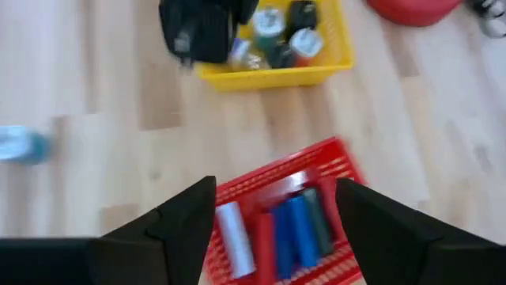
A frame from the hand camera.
Query: Quick check: is the gripper on the right side of the red tray at (340,161)? Yes or no?
Result: no
Query: In the direction the gripper is pointing, would moving 2 inches leave the fingertips short of the red tray at (340,161)? Yes or no?
Result: yes
Query: Is the perpendicular distance from the yellow tray at (272,75) to the gripper's pointing axis greater than 2 inches? Yes or no?
Result: no
Query: Looking from the yellow tray at (272,75) in the image, is the red tray at (340,161) up or down?
Result: down
